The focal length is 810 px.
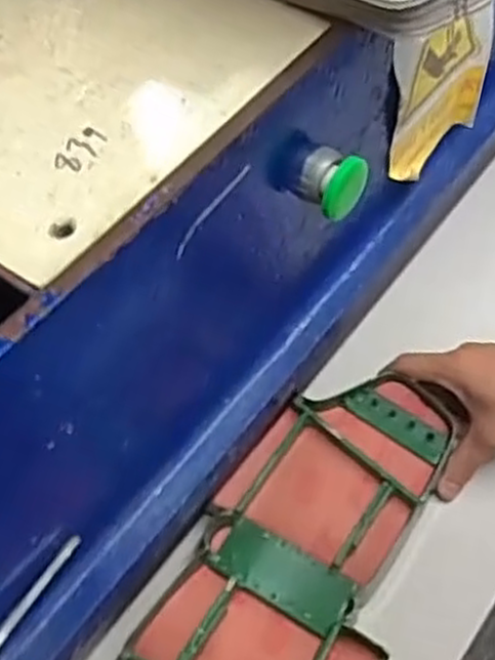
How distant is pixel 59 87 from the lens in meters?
0.43

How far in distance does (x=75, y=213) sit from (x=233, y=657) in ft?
1.05

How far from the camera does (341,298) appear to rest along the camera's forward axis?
57.3 cm

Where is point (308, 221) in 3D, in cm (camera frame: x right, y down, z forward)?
(3.9, -6.9, 50.0)

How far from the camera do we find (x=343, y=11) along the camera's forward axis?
0.41 meters

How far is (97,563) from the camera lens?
0.48m

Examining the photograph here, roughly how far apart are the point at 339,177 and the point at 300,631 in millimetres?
297

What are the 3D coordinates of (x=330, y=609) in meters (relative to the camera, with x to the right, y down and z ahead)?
(0.056, 0.181, 0.550)

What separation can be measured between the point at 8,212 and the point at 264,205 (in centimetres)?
16.1

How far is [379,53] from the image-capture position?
0.46 metres

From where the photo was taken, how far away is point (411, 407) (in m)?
0.61

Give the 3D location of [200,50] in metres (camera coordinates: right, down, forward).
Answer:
(-0.026, -0.156, 0.438)

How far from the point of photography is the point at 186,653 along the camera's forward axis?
529mm

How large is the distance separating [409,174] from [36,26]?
0.891 feet

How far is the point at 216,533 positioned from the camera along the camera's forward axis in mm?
582

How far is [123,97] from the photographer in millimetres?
418
